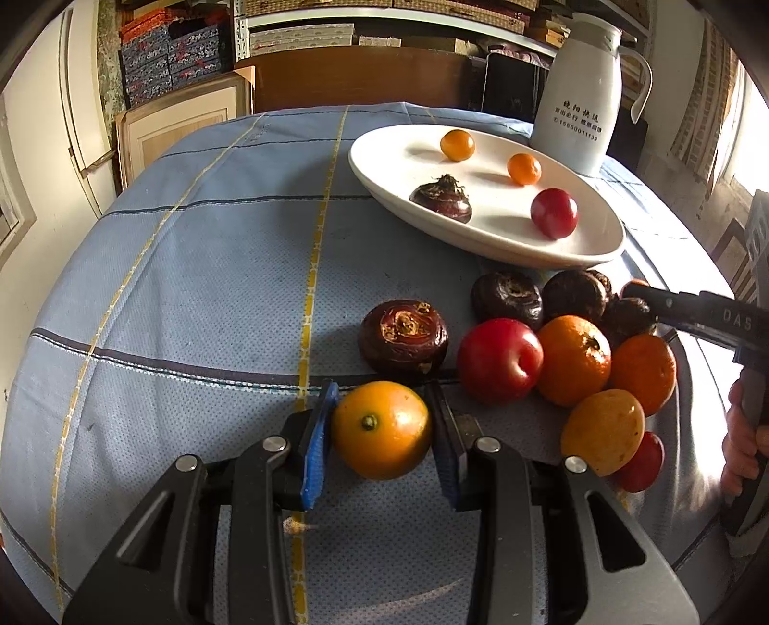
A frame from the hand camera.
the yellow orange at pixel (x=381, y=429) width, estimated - 1.3 in
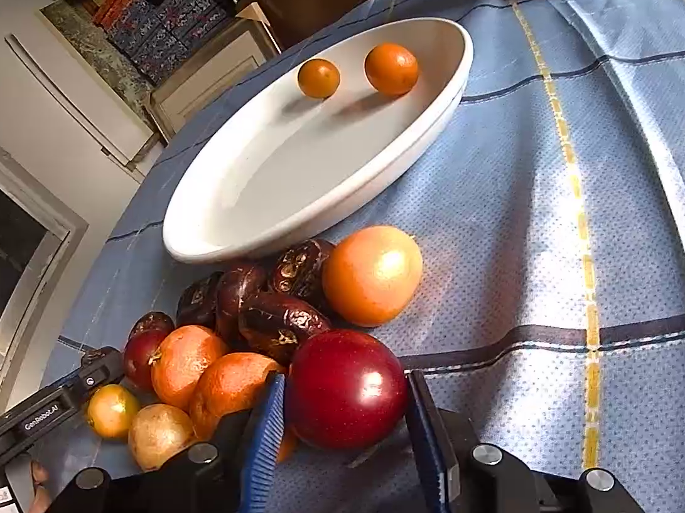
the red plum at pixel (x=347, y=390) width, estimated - 1.4 in
